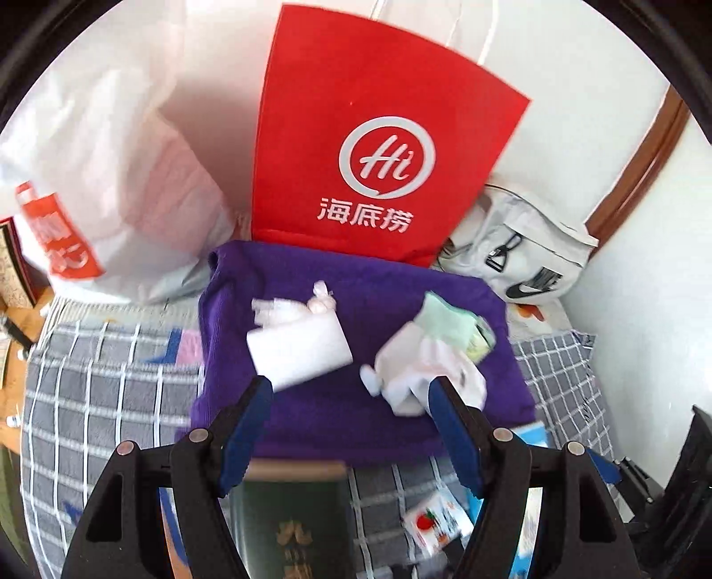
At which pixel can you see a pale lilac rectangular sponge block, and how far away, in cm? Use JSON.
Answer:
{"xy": [301, 354], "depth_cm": 21.6}

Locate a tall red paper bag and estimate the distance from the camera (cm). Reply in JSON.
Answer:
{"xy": [383, 147], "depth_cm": 19.9}

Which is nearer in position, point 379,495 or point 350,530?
point 350,530

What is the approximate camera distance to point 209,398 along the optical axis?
17.7 centimetres

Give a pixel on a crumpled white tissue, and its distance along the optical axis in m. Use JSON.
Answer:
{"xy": [285, 310], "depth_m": 0.252}

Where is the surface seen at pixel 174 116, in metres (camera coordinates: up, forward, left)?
(0.223, 0.207, 0.205)

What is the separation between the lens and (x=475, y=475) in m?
0.06

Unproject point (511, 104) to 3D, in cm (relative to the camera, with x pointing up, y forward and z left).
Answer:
(18.2, 16.0, -14.2)

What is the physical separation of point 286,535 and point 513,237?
15.70 inches

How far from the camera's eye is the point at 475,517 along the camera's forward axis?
0.639ft

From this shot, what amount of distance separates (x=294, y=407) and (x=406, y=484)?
0.418 feet

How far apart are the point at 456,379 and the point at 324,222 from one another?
0.652ft

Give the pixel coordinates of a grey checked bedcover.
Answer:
(111, 392)

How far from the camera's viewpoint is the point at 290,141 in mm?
187

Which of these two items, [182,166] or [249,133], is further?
[249,133]

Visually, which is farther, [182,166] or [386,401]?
[386,401]

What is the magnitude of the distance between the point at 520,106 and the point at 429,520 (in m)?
0.39

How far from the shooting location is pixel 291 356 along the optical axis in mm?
212

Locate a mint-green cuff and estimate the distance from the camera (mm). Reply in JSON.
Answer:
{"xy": [447, 324], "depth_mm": 288}

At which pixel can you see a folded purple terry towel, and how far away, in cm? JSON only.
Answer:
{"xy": [356, 414], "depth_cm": 23.4}

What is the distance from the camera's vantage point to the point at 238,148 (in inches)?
10.55

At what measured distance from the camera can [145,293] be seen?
0.20 metres

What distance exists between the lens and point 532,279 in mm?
351
